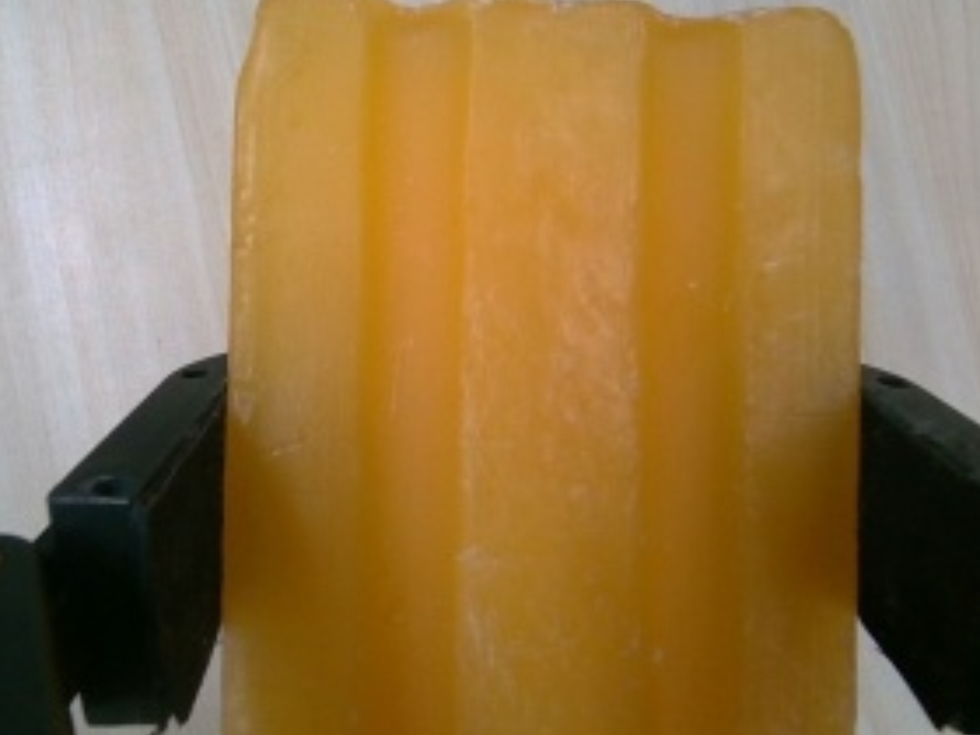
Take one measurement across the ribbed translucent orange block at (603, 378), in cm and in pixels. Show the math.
Actual size ≈ 6.4 cm
Opposite edges: (231, 373), (854, 382)
Apparent size = √((854 - 231)² + (382 - 373)²) = 623 px
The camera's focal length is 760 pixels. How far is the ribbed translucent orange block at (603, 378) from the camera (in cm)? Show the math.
Distance from the camera = focal length × actual size / apparent size = 760 × 6.4 / 623 = 7.8 cm
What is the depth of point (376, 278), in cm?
7.8
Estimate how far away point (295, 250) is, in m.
0.078
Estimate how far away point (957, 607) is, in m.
0.069
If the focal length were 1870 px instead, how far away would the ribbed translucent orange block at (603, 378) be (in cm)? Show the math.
Distance from the camera = focal length × actual size / apparent size = 1870 × 6.4 / 623 = 19.2 cm
